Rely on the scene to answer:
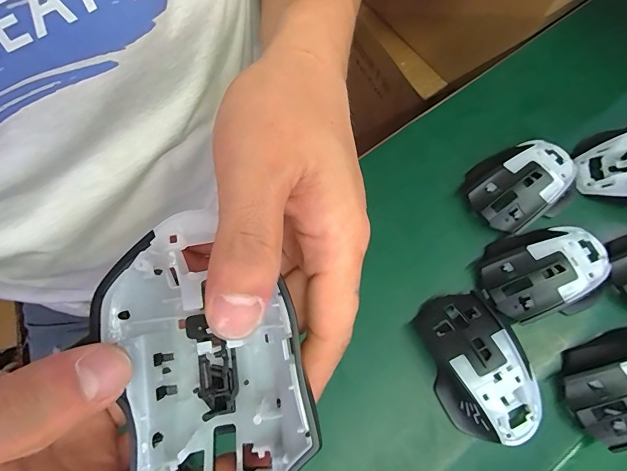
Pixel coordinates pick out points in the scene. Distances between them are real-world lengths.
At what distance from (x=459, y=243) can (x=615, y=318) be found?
0.138 m

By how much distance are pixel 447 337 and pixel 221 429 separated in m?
0.200

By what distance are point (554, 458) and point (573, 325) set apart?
0.106 metres

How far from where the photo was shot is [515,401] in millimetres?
285

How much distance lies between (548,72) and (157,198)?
43.0cm

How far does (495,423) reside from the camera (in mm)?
276

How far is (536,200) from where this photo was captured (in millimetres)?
331

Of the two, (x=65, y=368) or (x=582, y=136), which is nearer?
(x=65, y=368)

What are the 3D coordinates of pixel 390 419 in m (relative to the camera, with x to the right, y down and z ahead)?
(0.062, 0.148, 0.305)

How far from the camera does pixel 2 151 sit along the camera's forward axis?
0.195 meters

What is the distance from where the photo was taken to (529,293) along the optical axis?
0.310 m

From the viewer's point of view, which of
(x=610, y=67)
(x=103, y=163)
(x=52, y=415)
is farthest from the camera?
(x=610, y=67)

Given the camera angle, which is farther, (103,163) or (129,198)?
(129,198)

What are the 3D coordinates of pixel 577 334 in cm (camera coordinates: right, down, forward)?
(22.2, 8.3, 31.8)

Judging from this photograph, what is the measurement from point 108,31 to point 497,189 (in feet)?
1.036

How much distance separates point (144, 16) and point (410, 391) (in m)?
0.313

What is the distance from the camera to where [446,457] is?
29.1cm

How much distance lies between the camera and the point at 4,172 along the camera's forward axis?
20.2 cm

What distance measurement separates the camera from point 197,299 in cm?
15.8

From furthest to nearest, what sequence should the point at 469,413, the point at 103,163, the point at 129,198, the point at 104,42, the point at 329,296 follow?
the point at 469,413 > the point at 129,198 > the point at 103,163 > the point at 104,42 > the point at 329,296

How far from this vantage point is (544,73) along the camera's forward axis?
1.384 feet

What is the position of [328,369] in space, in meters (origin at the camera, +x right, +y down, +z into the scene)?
(0.006, 0.056, 0.159)

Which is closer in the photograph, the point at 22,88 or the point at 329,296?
the point at 329,296
